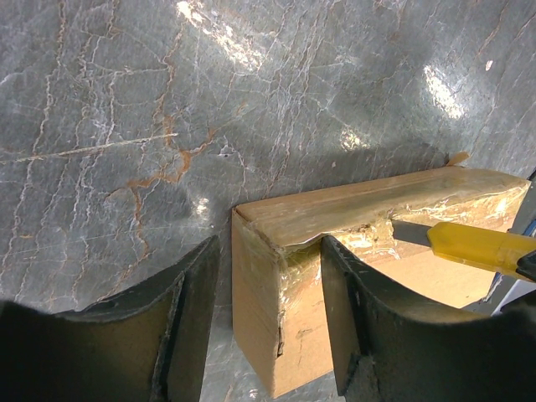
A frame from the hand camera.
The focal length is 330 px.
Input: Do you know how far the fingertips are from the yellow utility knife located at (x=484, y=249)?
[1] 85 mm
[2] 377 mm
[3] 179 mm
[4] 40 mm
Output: 1
